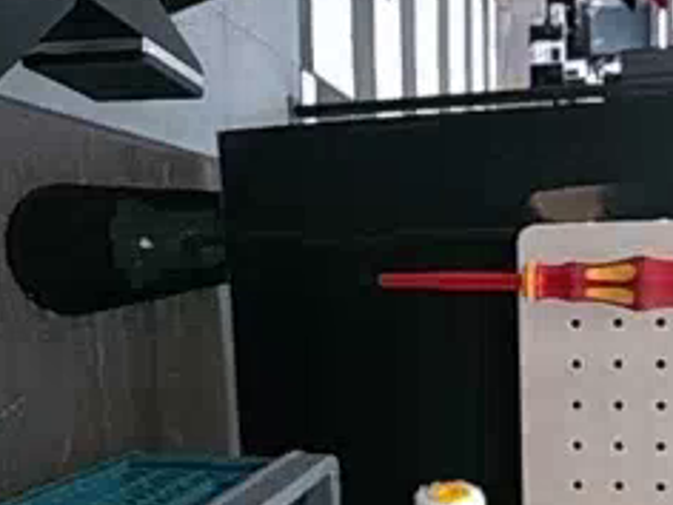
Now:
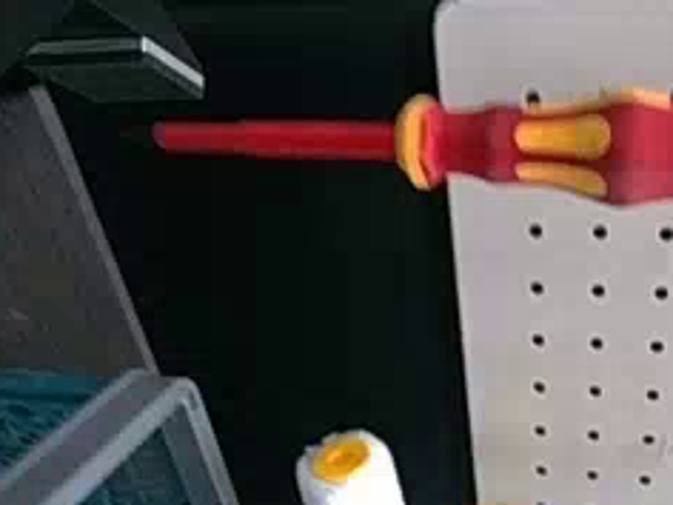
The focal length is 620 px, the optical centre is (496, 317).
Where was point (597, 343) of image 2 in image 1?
[619, 446]
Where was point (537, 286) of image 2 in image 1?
[577, 403]
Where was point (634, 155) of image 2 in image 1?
[647, 280]
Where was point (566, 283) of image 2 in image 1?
[596, 401]
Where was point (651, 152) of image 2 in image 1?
[655, 279]
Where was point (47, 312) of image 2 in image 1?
[191, 439]
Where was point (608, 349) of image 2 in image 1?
[627, 450]
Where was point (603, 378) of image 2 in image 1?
[624, 475]
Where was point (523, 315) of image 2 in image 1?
[566, 425]
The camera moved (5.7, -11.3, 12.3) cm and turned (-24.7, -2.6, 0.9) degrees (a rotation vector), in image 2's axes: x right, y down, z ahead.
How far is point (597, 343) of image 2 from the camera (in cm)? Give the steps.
Match in image 1: (619, 446)
Lens distortion: small
With the camera's turn undone = (619, 446) rotated by (24.7, 2.6, -0.9) degrees = (650, 172)
Shift in y = 172 - 343 = -171 px
Pixels from centre = 172 - 317 = -145 px
Depth = (focal length * move down - pixels from centre * move ahead) / shift = (620 * (-11.3) - (-145) * 12.3) / (-171) = (-7006 - (-1783.5)) / (-171) = -5222.5 / (-171) = 30.5 cm
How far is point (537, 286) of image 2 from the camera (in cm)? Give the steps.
Match in image 1: (577, 403)
Lens distortion: small
With the camera's turn undone = (577, 403) rotated by (24.7, 2.6, -0.9) degrees = (609, 128)
Shift in y = 128 - 286 = -158 px
Pixels from centre = 128 - 317 = -189 px
Depth = (focal length * move down - pixels from centre * move ahead) / shift = (620 * (-11.3) - (-189) * 12.3) / (-158) = (-7006 - (-2324.7)) / (-158) = -4681.3 / (-158) = 29.6 cm
